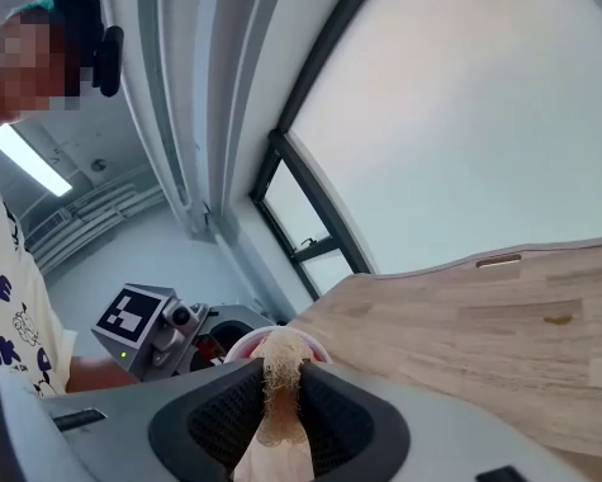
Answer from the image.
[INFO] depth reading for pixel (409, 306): 44.4 cm
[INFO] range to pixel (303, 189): 129.4 cm
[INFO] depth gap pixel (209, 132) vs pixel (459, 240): 44.4 cm
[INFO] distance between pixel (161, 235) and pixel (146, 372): 300.2 cm
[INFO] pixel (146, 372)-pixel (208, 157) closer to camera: pixel (146, 372)
